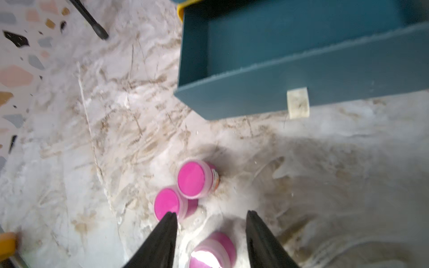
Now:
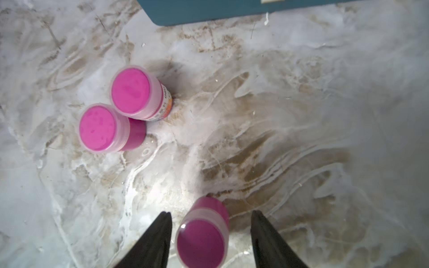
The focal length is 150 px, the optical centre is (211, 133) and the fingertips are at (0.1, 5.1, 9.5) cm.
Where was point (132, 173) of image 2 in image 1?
[185, 239]
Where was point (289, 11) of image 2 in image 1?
[317, 105]
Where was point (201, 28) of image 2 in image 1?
[241, 119]
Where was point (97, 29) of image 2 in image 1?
[166, 121]
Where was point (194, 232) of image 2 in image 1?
out of view
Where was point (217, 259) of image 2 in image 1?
out of view
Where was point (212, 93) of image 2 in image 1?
[252, 173]
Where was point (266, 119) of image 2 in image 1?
[305, 202]
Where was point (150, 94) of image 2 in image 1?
[205, 181]
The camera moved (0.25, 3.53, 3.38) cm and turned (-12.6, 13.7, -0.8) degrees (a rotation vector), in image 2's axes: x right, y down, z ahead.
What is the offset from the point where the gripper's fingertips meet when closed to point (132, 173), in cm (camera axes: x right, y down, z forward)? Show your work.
Match in image 1: (185, 239)
Lens distortion: small, but non-square pixels can throw off triangulation
Estimated depth ≈ 13.6 cm
Right of the camera ≈ -7.1 cm
Down from the camera ≈ 3.4 cm
From the fingertips = (right, down, depth) - fingertips = (-7.1, 3.4, 13.6) - (0.1, 5.1, 9.5) = (-7.2, -1.7, 4.1) cm
Is that point where the fingertips would close? no
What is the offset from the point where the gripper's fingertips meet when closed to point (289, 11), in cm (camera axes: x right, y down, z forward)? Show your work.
Match in image 1: (317, 105)
Lens distortion: small, but non-square pixels can throw off triangulation
Estimated depth ≈ 12.2 cm
Right of the camera ≈ 6.3 cm
Down from the camera ≈ -9.3 cm
From the fingertips = (right, down, depth) - fingertips = (6.3, -9.3, 12.2) - (0.1, 5.1, 9.5) = (6.2, -14.4, 2.7) cm
Is that point where the fingertips would close? no
